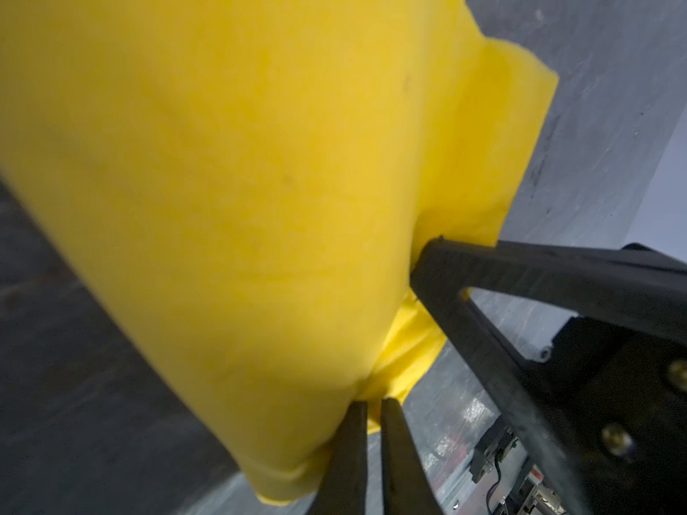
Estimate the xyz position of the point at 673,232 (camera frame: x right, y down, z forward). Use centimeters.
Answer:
(49.3, -3.4, 38.9)

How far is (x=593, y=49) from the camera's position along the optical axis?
0.379 ft

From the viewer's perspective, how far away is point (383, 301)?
82mm

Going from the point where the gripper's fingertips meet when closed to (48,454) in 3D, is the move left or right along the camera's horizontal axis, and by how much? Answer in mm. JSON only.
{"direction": "left", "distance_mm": 59}

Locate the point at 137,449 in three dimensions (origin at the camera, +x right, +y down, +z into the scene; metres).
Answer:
(-0.043, 0.038, 0.065)

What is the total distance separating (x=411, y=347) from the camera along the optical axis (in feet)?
0.332

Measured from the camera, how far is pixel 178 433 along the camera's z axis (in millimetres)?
69

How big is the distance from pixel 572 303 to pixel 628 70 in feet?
0.568

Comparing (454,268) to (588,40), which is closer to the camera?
(454,268)

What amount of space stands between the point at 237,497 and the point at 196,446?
0.096 ft

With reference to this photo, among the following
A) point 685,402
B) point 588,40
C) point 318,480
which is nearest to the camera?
point 685,402

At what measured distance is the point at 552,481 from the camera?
0.074m

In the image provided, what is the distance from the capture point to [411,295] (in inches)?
3.71

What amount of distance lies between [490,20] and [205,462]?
13.3 centimetres

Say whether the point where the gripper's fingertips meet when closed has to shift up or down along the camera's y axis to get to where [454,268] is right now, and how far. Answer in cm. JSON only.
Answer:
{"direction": "up", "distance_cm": 4.7}

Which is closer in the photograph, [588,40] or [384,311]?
[384,311]

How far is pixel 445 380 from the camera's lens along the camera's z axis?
15.5cm

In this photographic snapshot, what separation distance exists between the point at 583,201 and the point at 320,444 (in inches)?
8.70

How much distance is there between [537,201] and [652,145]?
0.251m

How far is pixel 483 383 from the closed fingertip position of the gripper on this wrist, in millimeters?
39

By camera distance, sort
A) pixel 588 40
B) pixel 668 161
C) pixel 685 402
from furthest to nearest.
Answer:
pixel 668 161
pixel 588 40
pixel 685 402

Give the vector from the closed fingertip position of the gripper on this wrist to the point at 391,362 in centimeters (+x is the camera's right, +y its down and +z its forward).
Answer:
(0.9, -1.6, 0.3)

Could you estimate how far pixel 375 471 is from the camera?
0.222ft

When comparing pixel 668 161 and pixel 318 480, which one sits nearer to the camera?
pixel 318 480

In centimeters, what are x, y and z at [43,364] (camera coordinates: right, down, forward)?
(-4.7, 1.6, 5.0)

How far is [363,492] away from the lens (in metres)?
0.065
